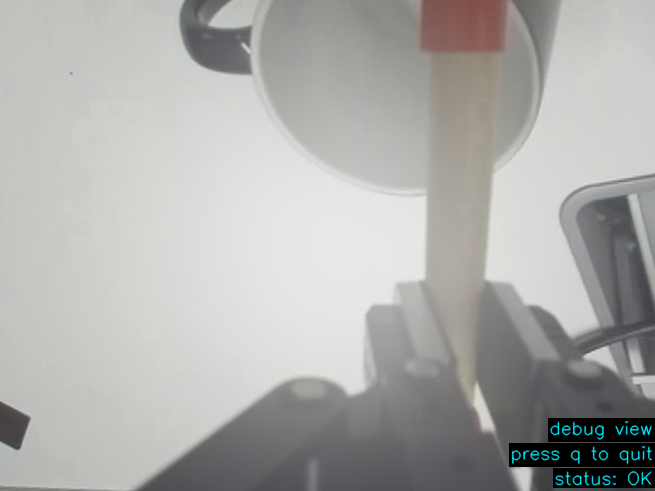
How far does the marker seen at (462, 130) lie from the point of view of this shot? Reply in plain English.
6.0 in, roughly.
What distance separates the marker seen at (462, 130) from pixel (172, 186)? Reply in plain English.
Straight line: 11.3 in.
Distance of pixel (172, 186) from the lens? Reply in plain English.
The depth is 16.4 in.
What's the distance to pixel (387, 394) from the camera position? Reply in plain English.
It's 4.9 in away.
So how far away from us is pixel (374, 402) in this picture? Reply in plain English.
Roughly 5.0 in from the viewpoint.
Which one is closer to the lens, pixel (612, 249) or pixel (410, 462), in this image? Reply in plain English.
Pixel (410, 462) is nearer.
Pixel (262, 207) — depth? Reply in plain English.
Pixel (262, 207) sits about 16.0 in away.
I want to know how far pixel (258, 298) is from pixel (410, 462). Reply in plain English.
About 14.3 in, straight-line.
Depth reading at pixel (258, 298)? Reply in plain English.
Roughly 18.1 in.
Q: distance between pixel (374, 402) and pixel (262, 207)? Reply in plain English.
roughly 11.2 in
